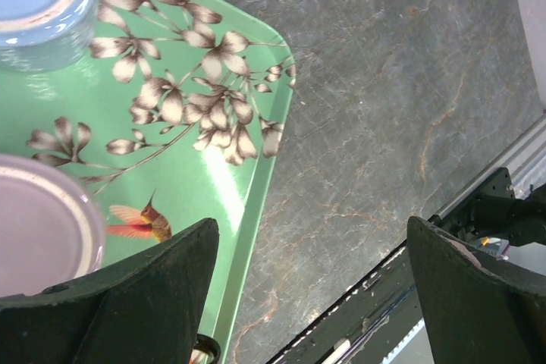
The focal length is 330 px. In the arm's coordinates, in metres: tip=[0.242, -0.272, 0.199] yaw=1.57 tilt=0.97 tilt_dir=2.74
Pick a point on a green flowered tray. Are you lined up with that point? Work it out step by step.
Green flowered tray: at (155, 119)
Where the gripper would land, going straight down: (216, 200)
Error right in the picture ~ -0.053 m
Error up in the picture ~ 0.072 m
Picture right, in the arm's axes = (cos(yaw), sin(yaw)) = (cos(1.57), sin(1.57)) = (0.001, 1.000)
Picture up, in the arm's axes = (-sin(yaw), cos(yaw)) = (-1.000, 0.001)
Move = error right * picture right + error up * picture up = -0.053 * (0.001, 1.000) + 0.072 * (-1.000, 0.001) = (-0.072, -0.053) m
Target = tip + move = (0.242, -0.272) + (-0.072, -0.053) = (0.170, -0.325) m
Length of the move = sqrt((-0.072)**2 + (-0.053)**2) = 0.089 m
Lined up (within 0.02 m)? 0.089 >= 0.02, so no
